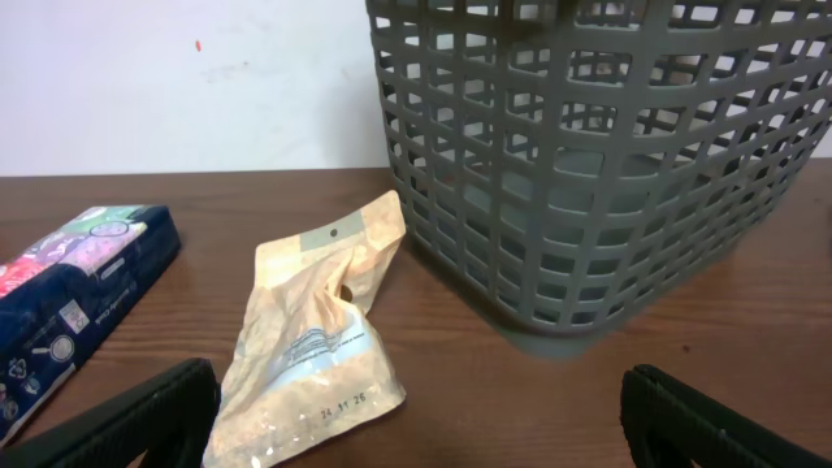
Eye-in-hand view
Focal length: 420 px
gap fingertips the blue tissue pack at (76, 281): 32.4cm.
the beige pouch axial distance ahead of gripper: 11.0cm.
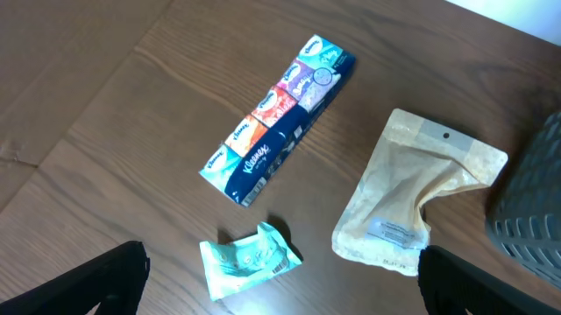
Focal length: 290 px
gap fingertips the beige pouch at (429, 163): 34.3cm.
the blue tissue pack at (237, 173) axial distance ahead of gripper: 25.7cm.
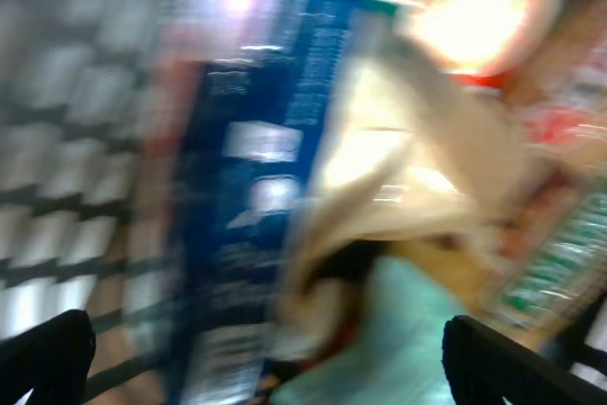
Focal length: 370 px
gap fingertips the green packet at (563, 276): 14.5cm.
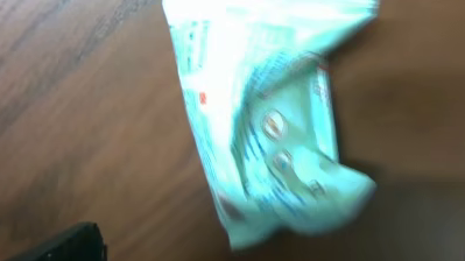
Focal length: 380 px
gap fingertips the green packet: 7.2cm.
